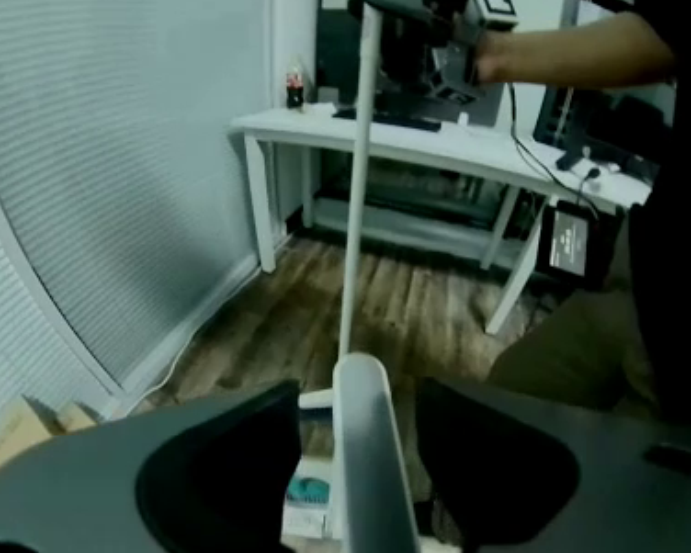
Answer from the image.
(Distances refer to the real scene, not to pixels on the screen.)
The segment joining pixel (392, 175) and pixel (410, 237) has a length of 0.7 m.
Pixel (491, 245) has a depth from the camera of 1.4 m.
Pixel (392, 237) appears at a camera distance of 1.6 m.
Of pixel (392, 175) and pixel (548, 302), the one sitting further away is pixel (392, 175).
